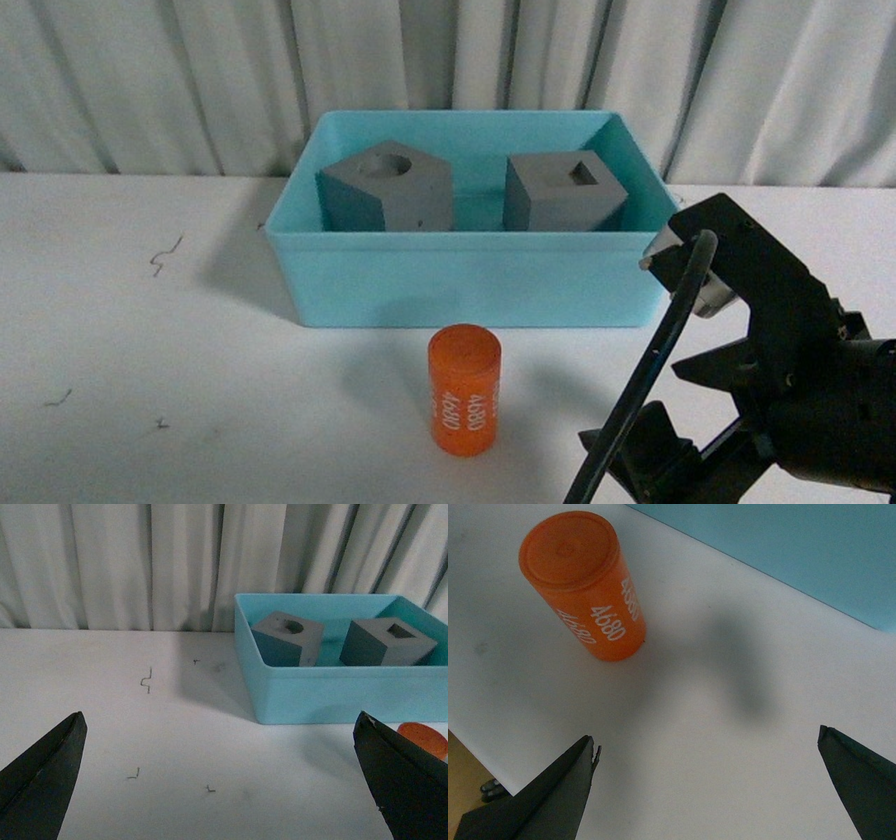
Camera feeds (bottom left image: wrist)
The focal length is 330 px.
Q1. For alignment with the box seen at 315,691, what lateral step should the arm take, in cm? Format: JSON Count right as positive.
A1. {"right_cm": 16.1}

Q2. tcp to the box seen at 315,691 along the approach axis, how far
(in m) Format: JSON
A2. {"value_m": 0.259}

